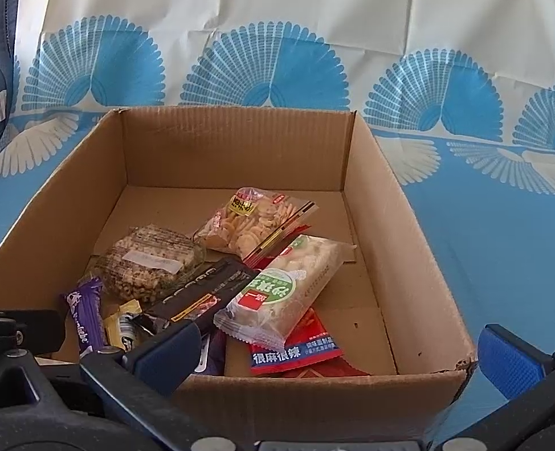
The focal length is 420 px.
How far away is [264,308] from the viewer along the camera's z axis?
11.30 inches

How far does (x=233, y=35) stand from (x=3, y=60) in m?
0.440

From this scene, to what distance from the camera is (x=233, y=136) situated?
46.5 cm

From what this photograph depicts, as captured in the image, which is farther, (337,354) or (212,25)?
(212,25)

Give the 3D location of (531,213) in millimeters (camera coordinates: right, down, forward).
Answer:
(354, -17, 521)

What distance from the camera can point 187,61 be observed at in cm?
63.5

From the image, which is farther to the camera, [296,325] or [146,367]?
[296,325]

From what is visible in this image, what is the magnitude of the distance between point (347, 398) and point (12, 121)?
2.397 ft

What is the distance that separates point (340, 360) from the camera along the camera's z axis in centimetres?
29.0

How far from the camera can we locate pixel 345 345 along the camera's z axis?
310 mm

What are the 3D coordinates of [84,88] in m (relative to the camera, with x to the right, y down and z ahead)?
(-0.319, -0.217, 0.616)

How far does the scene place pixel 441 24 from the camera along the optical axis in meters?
0.638

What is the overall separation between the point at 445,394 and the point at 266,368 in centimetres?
13.1

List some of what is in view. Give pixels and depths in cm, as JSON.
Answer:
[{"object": "white-green rice cake packet", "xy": [288, 285], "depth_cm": 30.6}, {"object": "red packet", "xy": [296, 348], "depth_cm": 29.1}, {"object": "black packet", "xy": [208, 288], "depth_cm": 32.2}, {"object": "peanut bag", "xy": [148, 262], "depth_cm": 34.4}, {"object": "purple chocolate bar", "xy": [85, 316], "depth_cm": 28.9}, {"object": "open cardboard box", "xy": [402, 208], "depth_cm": 29.8}]

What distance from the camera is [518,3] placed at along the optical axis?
615 mm

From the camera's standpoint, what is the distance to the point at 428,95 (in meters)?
0.679

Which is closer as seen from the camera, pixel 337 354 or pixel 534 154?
pixel 337 354

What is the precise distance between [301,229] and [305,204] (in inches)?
1.21
